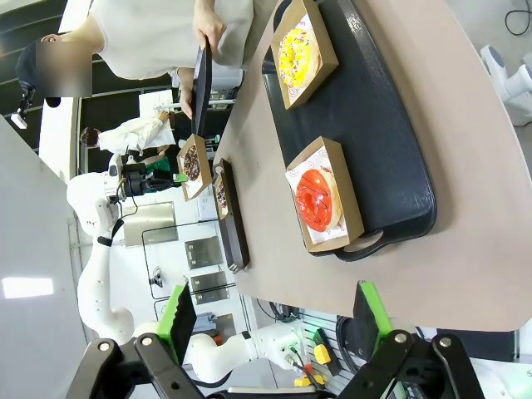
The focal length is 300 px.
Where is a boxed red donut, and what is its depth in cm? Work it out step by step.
Position in the image: (318, 178)
Endpoints: (309, 145), (337, 247)
Span in pixels = sqrt((337 - 309)**2 + (247 - 145)**2) = 106 px
True span ~ 14.8 cm
Distance from the camera = focal length * true span / span in pixels = 300 * 14.8 / 106 = 41.9 cm
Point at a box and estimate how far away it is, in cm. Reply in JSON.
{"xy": [293, 12], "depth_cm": 39.9}
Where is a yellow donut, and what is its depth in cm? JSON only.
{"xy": [298, 50], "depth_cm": 38.9}
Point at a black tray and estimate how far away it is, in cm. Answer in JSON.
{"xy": [355, 110], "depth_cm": 35.6}
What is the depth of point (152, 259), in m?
4.264
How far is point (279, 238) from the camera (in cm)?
68.5
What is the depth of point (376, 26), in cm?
29.2
